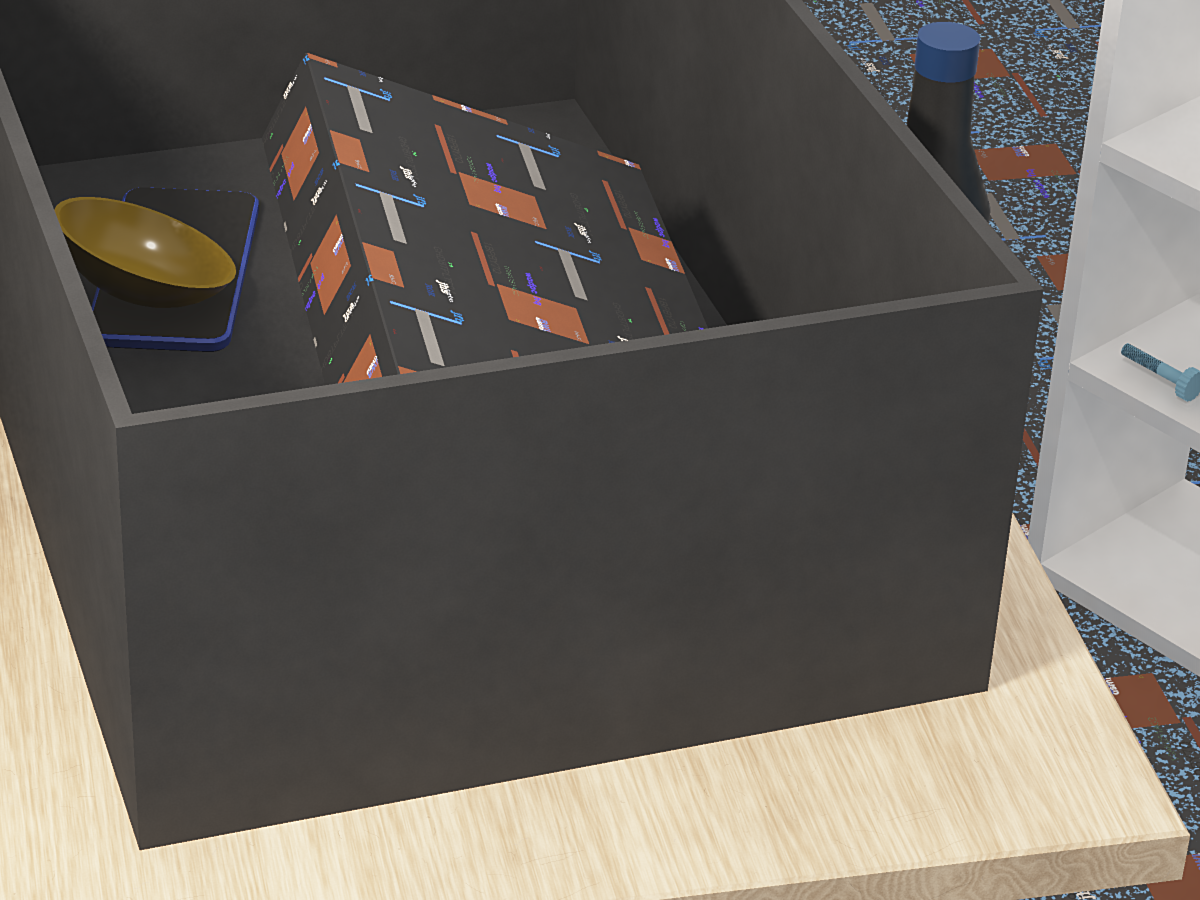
Estimate the distance between the camera and pixel 423,796.
Answer: About 1.41 metres
Estimate the camera's range to the bowl at 142,253.
Answer: About 1.74 metres
i need the depth for pixel 837,653
Answer: About 1.45 metres
Pixel 701,295 is how far from the camera?
Answer: About 1.76 metres
Tell me how far into the scene pixel 704,29 sits, measured from the camera.
Answer: About 1.70 metres
What depth would a depth sensor at the camera report for pixel 659,634?
Answer: About 1.40 metres
